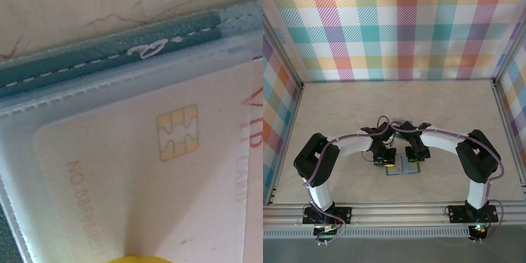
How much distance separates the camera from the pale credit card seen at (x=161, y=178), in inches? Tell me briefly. It's roughly 3.2 inches from the lens.
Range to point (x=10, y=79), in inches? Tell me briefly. The depth is 2.6 inches.
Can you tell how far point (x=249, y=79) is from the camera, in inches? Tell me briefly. Roughly 3.2 inches from the viewpoint.
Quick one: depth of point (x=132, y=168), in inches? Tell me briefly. Roughly 3.1 inches.
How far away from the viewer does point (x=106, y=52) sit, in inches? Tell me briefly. Roughly 2.8 inches.
